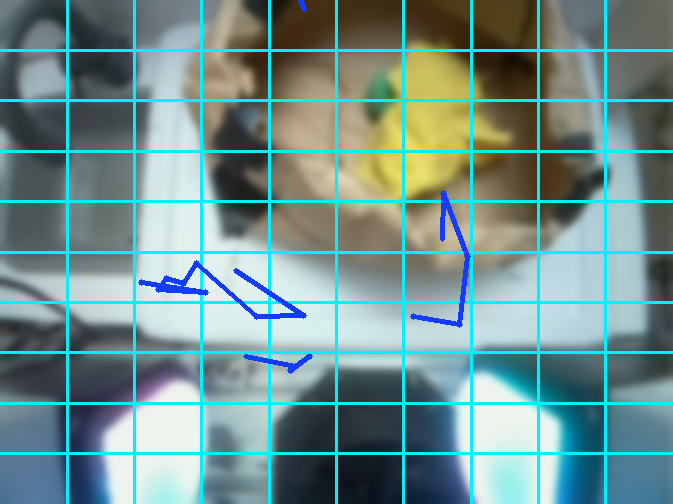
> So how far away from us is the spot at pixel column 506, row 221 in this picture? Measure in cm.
28.7 cm
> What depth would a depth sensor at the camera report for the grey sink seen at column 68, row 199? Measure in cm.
33.5 cm
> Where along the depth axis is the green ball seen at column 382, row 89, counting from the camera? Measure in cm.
27.2 cm
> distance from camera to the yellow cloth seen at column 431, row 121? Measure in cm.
24.3 cm
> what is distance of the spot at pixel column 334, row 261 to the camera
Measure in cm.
28.7 cm
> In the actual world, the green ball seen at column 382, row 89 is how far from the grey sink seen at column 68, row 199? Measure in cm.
31.8 cm
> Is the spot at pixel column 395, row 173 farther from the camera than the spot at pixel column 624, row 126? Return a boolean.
false
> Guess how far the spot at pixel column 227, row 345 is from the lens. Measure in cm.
29.5 cm
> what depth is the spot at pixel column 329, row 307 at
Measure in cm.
28.4 cm
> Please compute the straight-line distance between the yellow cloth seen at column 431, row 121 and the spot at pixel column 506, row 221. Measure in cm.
11.1 cm
